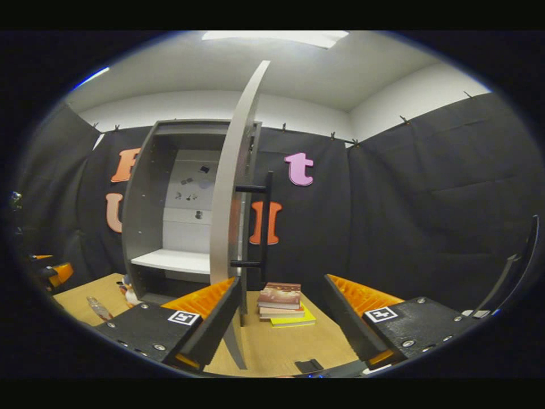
[INFO] the point at x=297, y=194 distance from viewpoint: 1.173 m
[INFO] nearer of the point at x=142, y=179 and the point at x=298, y=193: the point at x=142, y=179
[INFO] the point at x=221, y=125 z-depth: 0.578 m
[INFO] the point at x=298, y=193 → the point at x=221, y=125 length: 0.736 m
[INFO] line length the point at x=321, y=213 to the point at x=308, y=243: 0.239 m
[INFO] depth of the point at x=165, y=149: 0.633 m
[INFO] the point at x=308, y=243 camera range: 1.122 m
[INFO] measured distance the point at x=142, y=179 to the point at x=297, y=194: 0.910 m
